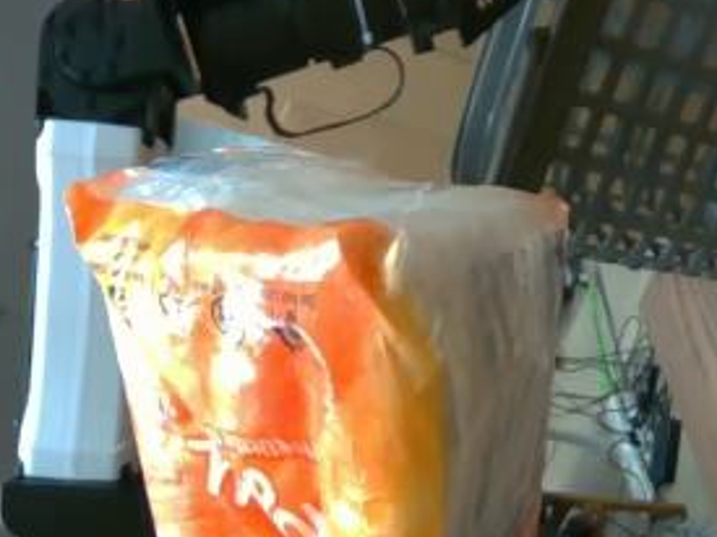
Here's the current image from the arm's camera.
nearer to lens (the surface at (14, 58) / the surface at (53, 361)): surface at (53, 361)
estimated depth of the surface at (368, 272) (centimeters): 8.0
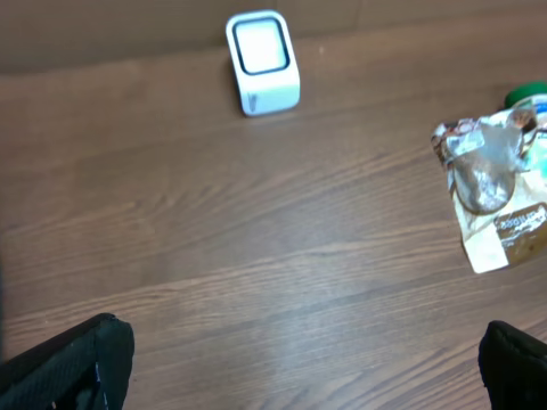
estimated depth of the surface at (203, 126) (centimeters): 56.9
